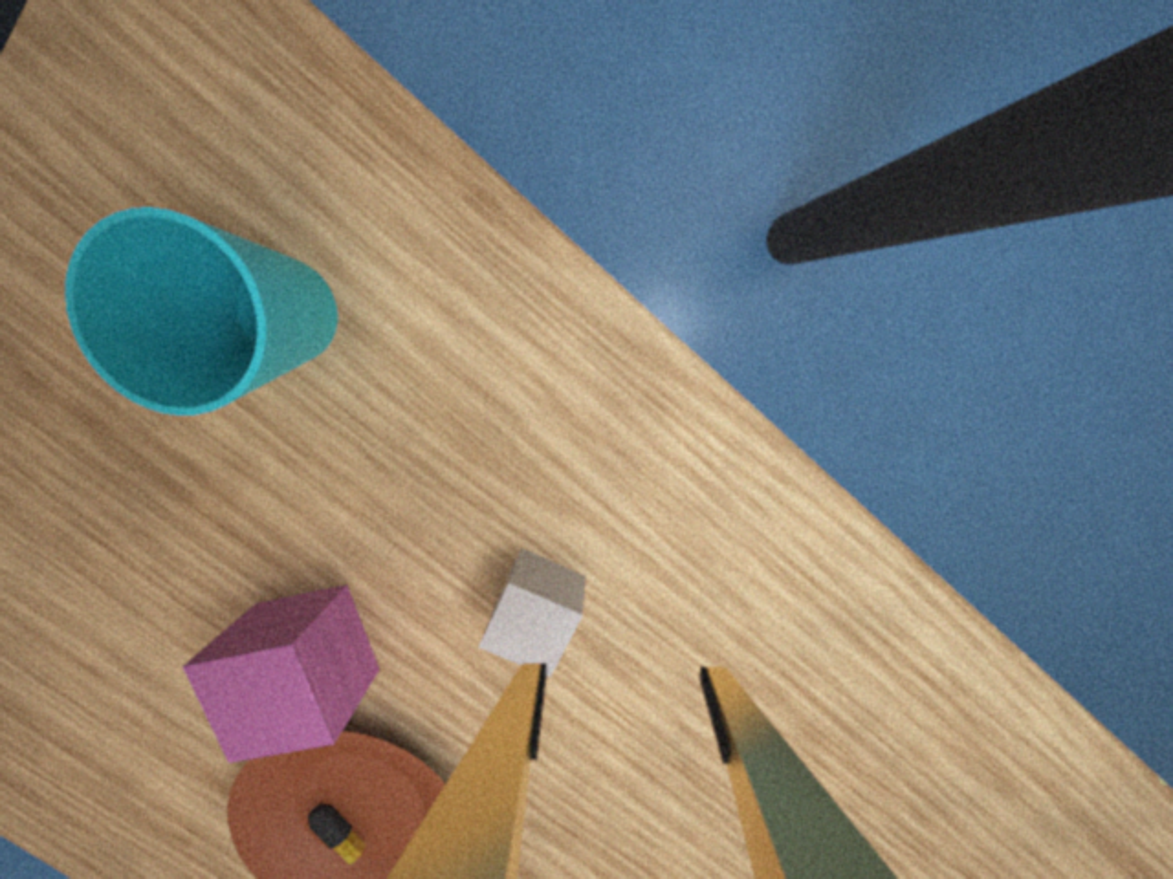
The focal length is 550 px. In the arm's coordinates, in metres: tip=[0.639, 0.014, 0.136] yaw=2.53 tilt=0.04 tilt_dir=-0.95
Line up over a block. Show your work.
Block: at (285, 674)
Spot straight below the gripper: (616, 485)
Offset right in the image ≈ -0.153 m
Offset up in the image ≈ -0.079 m
Image right, in the arm's axes = (cos(yaw), sin(yaw)) = (cos(2.53), sin(2.53)) = (-0.819, 0.574)
Image up, in the arm's axes = (-sin(yaw), cos(yaw)) = (-0.574, -0.819)
Move = offset right * image right + offset up * image up = -0.153 * (-0.819, 0.574) + (-0.079) * (-0.574, -0.819) = (0.171, -0.023) m
Target = tip + move = (0.639, 0.014) + (0.171, -0.023) = (0.810, -0.009) m
Length of the move = sqrt(0.171^2 + (-0.023)^2) = 0.173 m
Lined up before moving (within 0.02 m)? 0.173 >= 0.02, so no
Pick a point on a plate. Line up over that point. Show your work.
Plate: at (336, 779)
Spot straight below the gripper: (616, 485)
Offset right in the image ≈ -0.165 m
Offset up in the image ≈ -0.193 m
Image right, in the arm's axes = (cos(yaw), sin(yaw)) = (cos(2.53), sin(2.53)) = (-0.819, 0.574)
Image up, in the arm's axes = (-sin(yaw), cos(yaw)) = (-0.574, -0.819)
Move = offset right * image right + offset up * image up = -0.165 * (-0.819, 0.574) + (-0.193) * (-0.574, -0.819) = (0.246, 0.063) m
Target = tip + move = (0.639, 0.014) + (0.246, 0.063) = (0.885, 0.077) m
Length of the move = sqrt(0.246^2 + 0.063^2) = 0.254 m
Lined up before moving (within 0.02 m)? 0.254 >= 0.02, so no
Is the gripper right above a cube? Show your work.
Cube: at (536, 612)
Spot straight below the gripper: (616, 485)
Offset right in the image ≈ -0.038 m
Offset up in the image ≈ -0.052 m
Image right, in the arm's axes = (cos(yaw), sin(yaw)) = (cos(2.53), sin(2.53)) = (-0.819, 0.574)
Image up, in the arm's axes = (-sin(yaw), cos(yaw)) = (-0.574, -0.819)
Move = offset right * image right + offset up * image up = -0.038 * (-0.819, 0.574) + (-0.052) * (-0.574, -0.819) = (0.061, 0.021) m
Target = tip + move = (0.639, 0.014) + (0.061, 0.021) = (0.700, 0.035) m
Length of the move = sqrt(0.061^2 + 0.021^2) = 0.065 m
Lined up (within 0.02 m)? 0.065 >= 0.02, so no
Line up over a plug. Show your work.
Plug: at (336, 832)
Spot straight below the gripper: (616, 485)
Offset right in the image ≈ -0.162 m
Offset up in the image ≈ -0.221 m
Image right, in the arm's axes = (cos(yaw), sin(yaw)) = (cos(2.53), sin(2.53)) = (-0.819, 0.574)
Image up, in the arm's axes = (-sin(yaw), cos(yaw)) = (-0.574, -0.819)
Move = offset right * image right + offset up * image up = -0.162 * (-0.819, 0.574) + (-0.221) * (-0.574, -0.819) = (0.260, 0.088) m
Target = tip + move = (0.639, 0.014) + (0.260, 0.088) = (0.899, 0.102) m
Length of the move = sqrt(0.260^2 + 0.088^2) = 0.274 m
Lined up before moving (within 0.02 m)? 0.274 >= 0.02, so no
